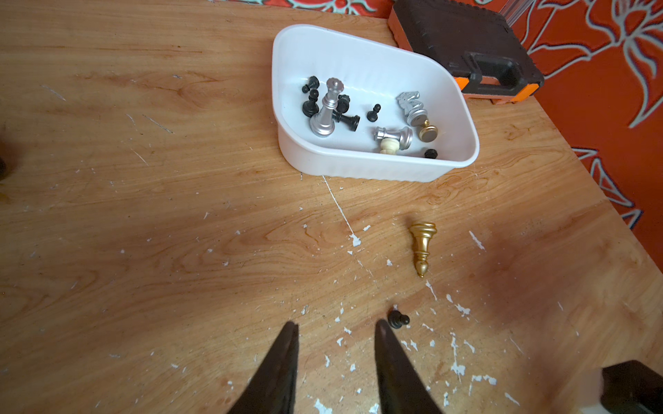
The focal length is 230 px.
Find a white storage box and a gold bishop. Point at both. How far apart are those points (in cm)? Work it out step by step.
White storage box: pixel (376, 168), depth ≈ 25.0 cm
Gold bishop: pixel (423, 247), depth ≈ 26.1 cm
Gap across the image ≈ 9.8 cm
Depth gap = 26.1 − 25.0 = 1.1 cm
Distance = √(gap across the image² + depth gap²) = √(9.8² + 1.1²) = 9.9 cm
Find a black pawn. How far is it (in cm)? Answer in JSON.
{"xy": [399, 318], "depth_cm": 22.5}
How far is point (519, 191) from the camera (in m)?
0.38
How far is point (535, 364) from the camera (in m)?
0.27
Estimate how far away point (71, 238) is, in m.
0.18
